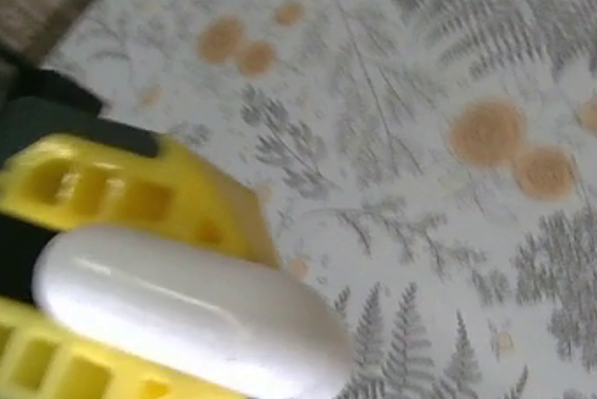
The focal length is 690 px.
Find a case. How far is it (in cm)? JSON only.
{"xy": [187, 313], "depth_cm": 11.9}
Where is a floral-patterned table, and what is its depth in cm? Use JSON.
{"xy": [582, 85], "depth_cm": 35.9}
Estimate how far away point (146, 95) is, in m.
0.508
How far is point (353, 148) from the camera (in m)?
0.409
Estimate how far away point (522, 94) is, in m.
0.372
